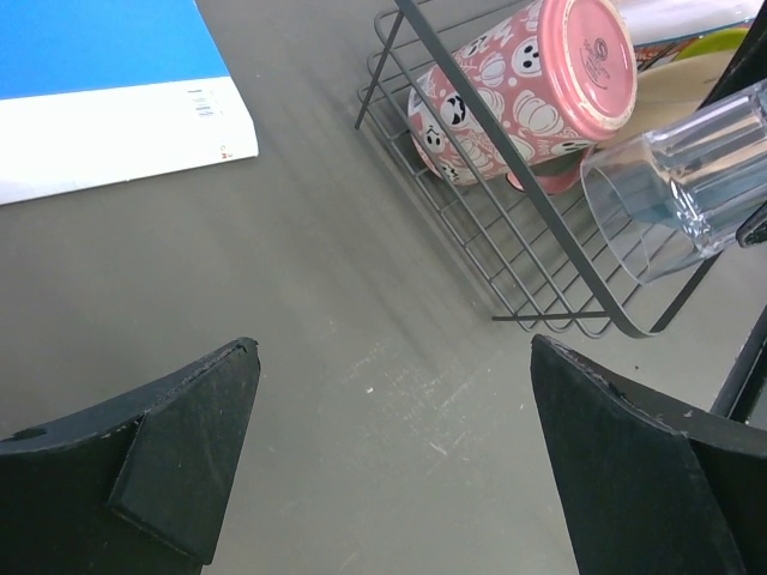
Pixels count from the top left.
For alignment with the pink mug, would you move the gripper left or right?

Right.

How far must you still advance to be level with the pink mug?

155 mm.

